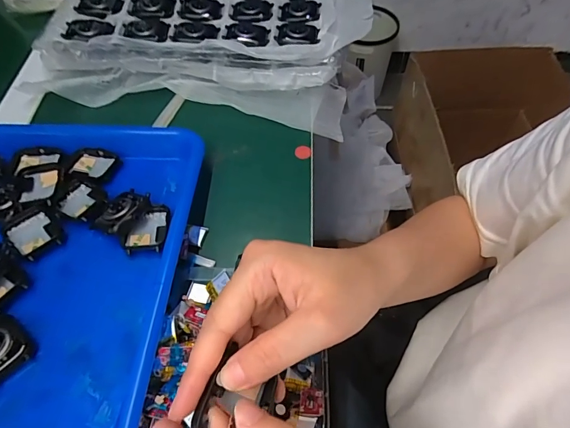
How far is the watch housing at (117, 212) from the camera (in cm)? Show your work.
Edges: (96, 229), (141, 194)
Actual size: about 4.6 cm
Size in the image = sqrt((141 - 96)^2 + (229 - 194)^2) = 57 px
Focal length: about 390 px
Distance = focal length * actual size / size in the image = 390 * 4.6 / 57 = 31.5 cm
